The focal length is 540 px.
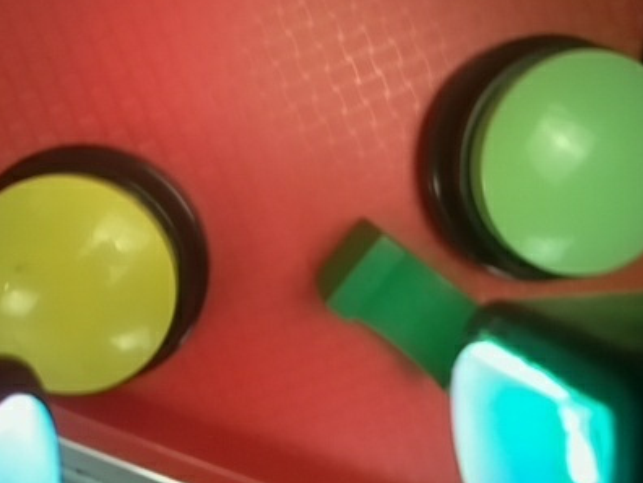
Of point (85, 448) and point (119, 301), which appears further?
point (85, 448)

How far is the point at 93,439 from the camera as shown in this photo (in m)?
0.189

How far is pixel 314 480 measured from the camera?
212mm

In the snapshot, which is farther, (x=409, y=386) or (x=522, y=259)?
(x=409, y=386)

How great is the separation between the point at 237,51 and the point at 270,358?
0.112m

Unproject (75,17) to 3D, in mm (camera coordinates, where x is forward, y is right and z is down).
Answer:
(170, -84, -77)

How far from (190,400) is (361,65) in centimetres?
13.8

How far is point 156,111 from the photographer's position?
180 mm

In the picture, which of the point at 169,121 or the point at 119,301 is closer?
the point at 119,301

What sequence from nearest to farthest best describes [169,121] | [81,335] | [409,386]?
[81,335]
[169,121]
[409,386]

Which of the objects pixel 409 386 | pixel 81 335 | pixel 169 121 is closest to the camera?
pixel 81 335

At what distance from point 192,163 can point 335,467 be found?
0.129 m

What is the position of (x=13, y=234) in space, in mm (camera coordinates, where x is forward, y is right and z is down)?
(146, -89, -1)

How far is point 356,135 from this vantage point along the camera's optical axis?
192 mm

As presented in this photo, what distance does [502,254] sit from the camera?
0.180 metres

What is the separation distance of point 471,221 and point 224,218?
0.275 ft

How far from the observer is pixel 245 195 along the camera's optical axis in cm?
19.0

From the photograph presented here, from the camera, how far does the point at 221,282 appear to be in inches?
7.66

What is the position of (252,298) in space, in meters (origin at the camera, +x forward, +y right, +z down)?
(0.197, -0.025, 0.021)

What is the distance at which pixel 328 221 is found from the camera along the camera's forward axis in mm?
196

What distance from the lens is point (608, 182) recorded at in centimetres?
17.2

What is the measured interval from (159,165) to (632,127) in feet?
0.506

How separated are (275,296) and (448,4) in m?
0.122
